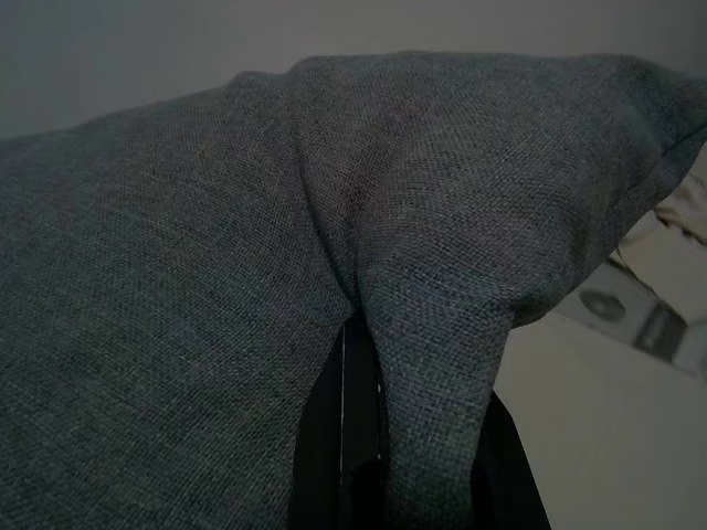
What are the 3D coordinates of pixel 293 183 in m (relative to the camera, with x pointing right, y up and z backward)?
(-0.016, 0.020, -0.122)

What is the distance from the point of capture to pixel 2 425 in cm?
8.4

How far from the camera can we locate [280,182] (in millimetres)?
120

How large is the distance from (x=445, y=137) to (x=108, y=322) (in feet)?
0.271

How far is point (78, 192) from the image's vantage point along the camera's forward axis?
120 mm

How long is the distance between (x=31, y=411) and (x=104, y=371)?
0.57 inches

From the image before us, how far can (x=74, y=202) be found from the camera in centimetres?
11.7

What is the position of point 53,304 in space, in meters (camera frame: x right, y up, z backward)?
(-0.066, -0.010, -0.097)

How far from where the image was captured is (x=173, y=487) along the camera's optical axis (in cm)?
7.8

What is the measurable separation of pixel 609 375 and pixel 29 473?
0.464 meters

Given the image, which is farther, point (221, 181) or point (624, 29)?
point (624, 29)

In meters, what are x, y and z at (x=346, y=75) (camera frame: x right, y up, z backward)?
(-0.002, 0.055, -0.134)

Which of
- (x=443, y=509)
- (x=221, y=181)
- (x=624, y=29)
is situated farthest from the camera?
(x=624, y=29)

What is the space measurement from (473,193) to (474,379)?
0.118ft

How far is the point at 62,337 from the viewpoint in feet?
0.302

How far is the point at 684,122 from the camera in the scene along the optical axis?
0.136m

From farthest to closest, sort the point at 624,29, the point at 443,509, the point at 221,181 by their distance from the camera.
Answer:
the point at 624,29 → the point at 221,181 → the point at 443,509

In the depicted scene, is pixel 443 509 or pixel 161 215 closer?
pixel 443 509

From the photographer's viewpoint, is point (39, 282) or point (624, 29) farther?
point (624, 29)

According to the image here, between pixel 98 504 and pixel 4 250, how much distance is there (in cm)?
7.0

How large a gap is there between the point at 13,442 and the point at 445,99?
117 millimetres

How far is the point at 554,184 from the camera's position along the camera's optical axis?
0.089 m

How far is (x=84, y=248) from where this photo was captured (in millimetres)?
105
